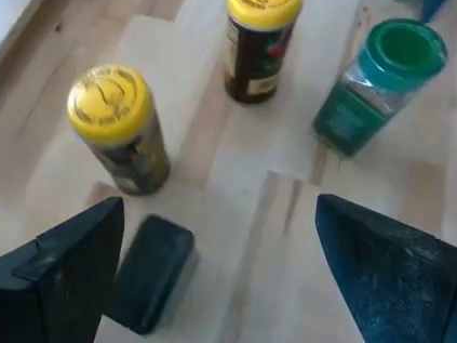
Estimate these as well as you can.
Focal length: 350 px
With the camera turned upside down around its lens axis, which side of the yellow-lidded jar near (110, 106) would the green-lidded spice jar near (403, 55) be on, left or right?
left
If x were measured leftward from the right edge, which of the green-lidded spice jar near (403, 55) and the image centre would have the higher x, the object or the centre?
the centre
